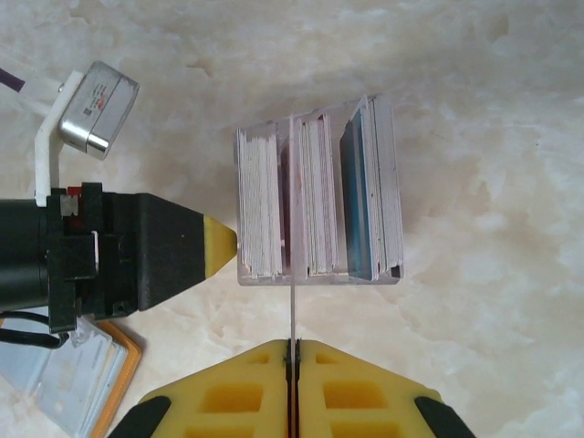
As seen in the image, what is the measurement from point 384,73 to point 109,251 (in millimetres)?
215

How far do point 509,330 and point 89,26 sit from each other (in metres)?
0.441

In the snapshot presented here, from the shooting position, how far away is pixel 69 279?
152 millimetres

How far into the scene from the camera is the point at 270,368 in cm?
7.4

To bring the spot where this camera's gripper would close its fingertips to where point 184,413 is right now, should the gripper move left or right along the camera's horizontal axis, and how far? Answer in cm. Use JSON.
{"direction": "left", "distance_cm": 1.8}

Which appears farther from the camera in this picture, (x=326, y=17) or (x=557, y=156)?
(x=326, y=17)

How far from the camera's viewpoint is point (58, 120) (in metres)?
0.169

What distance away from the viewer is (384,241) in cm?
17.3

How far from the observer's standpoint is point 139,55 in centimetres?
32.6

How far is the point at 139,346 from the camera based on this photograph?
302 mm

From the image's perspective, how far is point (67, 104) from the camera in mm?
171

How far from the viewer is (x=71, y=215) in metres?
0.162

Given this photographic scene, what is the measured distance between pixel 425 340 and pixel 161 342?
0.207 m

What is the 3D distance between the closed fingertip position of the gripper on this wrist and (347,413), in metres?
0.036

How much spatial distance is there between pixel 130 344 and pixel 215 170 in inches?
6.34

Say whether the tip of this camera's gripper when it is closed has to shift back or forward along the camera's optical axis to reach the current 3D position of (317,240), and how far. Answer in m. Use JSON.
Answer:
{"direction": "forward", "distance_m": 0.103}

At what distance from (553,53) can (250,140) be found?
0.201 metres

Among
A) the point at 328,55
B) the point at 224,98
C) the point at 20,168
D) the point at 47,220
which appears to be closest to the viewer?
the point at 47,220

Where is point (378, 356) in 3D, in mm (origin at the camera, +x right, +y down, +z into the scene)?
(59, 91, 244)

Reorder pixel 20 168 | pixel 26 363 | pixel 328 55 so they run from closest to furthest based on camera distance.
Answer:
pixel 328 55
pixel 26 363
pixel 20 168

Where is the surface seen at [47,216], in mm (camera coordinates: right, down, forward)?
(-105, -3, 153)

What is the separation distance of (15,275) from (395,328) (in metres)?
0.216

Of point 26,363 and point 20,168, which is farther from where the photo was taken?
point 20,168

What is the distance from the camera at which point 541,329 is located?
0.217 m

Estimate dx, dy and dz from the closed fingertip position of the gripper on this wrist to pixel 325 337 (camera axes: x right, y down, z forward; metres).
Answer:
(0.023, 0.046, 0.162)

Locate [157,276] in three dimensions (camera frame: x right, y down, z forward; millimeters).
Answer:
(-68, 27, 182)

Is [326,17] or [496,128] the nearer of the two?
[496,128]
